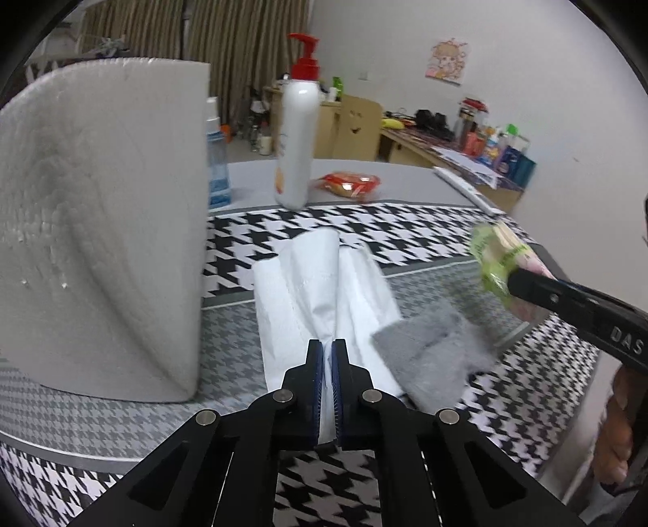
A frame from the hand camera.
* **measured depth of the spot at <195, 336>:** 13.7 centimeters
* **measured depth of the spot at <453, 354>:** 15.6 centimeters
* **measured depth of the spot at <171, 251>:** 10.1 centimeters
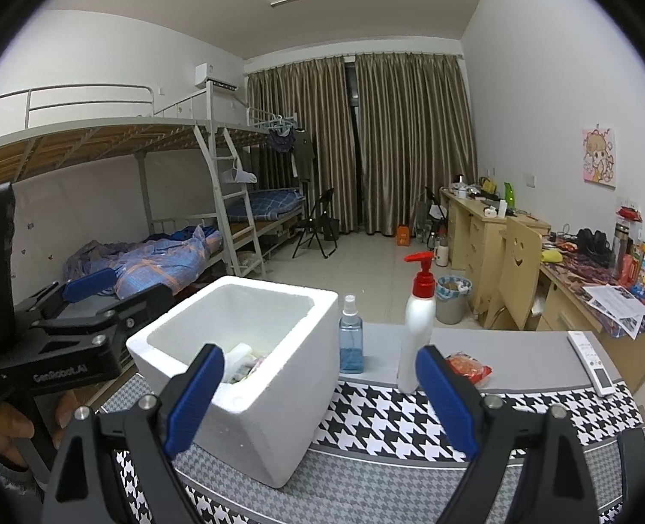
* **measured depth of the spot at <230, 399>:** 15.4 centimeters
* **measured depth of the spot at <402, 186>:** 352.3 centimeters
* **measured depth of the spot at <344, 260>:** 294.5 centimeters
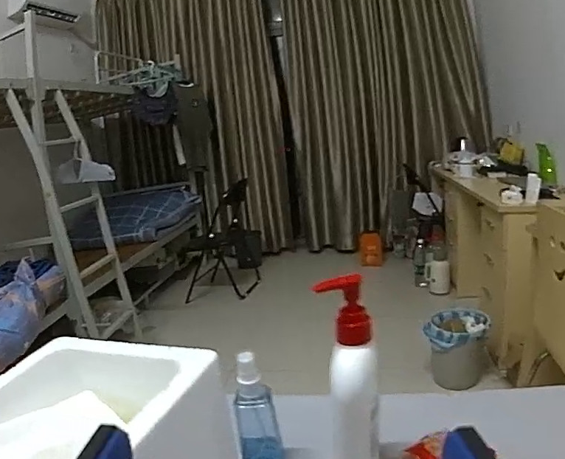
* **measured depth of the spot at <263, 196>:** 394.1 centimeters
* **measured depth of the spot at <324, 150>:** 377.9 centimeters
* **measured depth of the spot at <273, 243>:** 401.8 centimeters
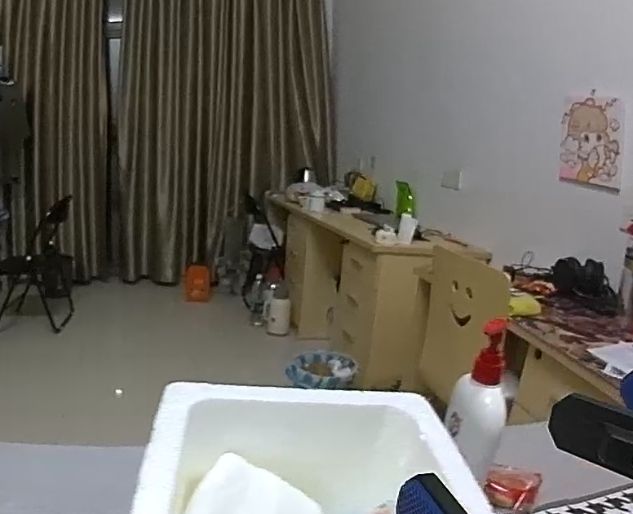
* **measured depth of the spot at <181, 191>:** 368.7 centimeters
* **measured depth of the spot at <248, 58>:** 367.2 centimeters
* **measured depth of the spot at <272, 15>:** 364.1 centimeters
